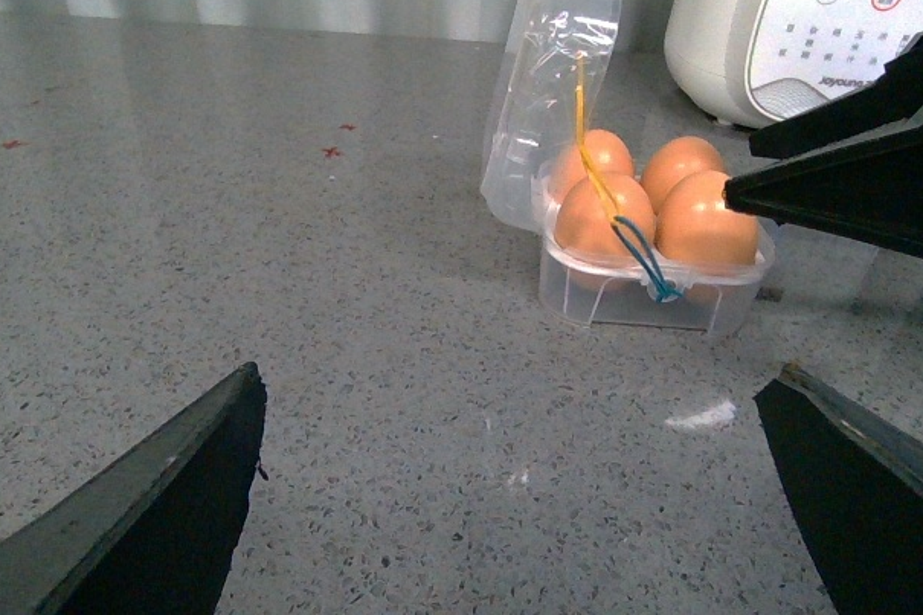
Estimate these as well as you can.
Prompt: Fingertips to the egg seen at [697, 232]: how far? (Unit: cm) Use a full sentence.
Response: Measured from the fingertips, the egg seen at [697, 232] is 17.6 centimetres away.

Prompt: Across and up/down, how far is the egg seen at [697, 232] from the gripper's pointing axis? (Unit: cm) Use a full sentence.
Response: In the end effector's frame, pointing the fingers straight at the egg seen at [697, 232] calls for a shift of 9.0 centimetres right and 4.6 centimetres down.

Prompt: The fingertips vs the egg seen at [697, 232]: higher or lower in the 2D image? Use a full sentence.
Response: In the 2D image, the fingertips appear lower than the egg seen at [697, 232].

